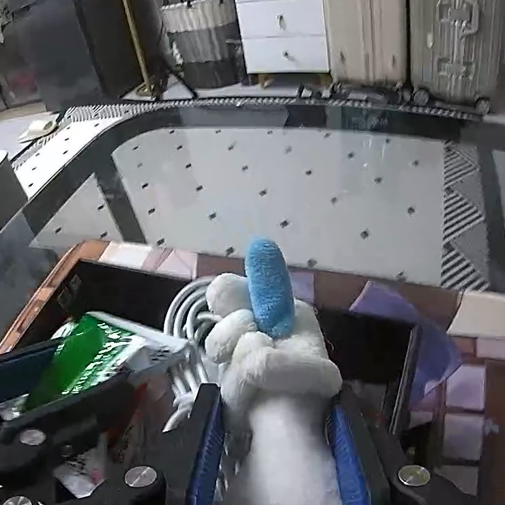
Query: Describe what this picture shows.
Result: A gripper holds a white plush object with a blue part sticking up, over an open box of odds and ends on a glass table, with suitcases and a white drawer unit in the background.
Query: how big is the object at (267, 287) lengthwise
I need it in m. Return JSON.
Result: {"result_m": 0.032}
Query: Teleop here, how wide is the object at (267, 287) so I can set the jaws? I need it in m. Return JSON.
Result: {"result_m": 0.013}
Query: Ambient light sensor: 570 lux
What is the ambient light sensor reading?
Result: 570 lux
